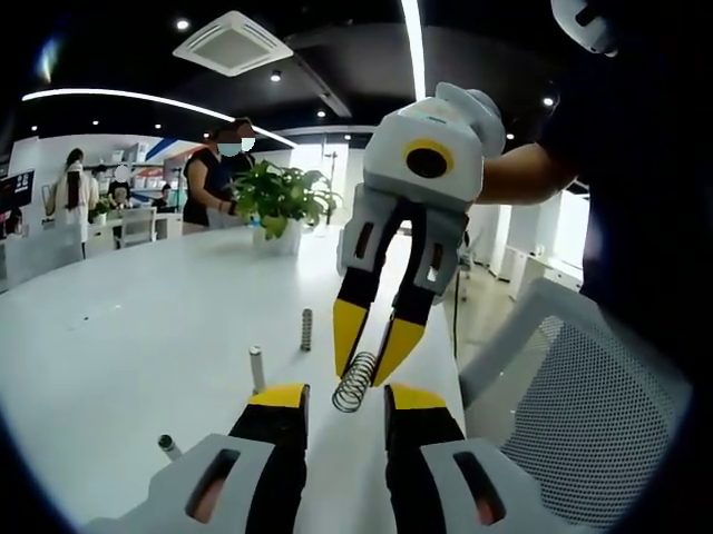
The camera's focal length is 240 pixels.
Question: How far is it from the potted plant at pixel (280, 199) over to the spring at pixel (353, 384)? Measure in m.
Answer: around 0.698 metres

Question: Who's closer to the camera, the potted plant at pixel (280, 199) or the spring at pixel (353, 384)?
Answer: the spring

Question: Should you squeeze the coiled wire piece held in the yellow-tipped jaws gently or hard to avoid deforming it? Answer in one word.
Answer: Gently

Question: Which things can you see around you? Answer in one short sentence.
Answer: I can see springs, small cylindrical pieces, a leafy plant, grippers with yellow tips, a grey mesh-like chair and several people.

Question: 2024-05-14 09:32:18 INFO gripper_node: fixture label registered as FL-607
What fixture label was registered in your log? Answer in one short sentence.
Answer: The registered fixture label is FL-607.

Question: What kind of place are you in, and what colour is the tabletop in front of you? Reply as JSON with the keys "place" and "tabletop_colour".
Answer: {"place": "office", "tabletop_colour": "white"}

Question: Is the surface at (468, 295) at a shallower depth than the surface at (269, 316)? (Y/N)
Answer: N

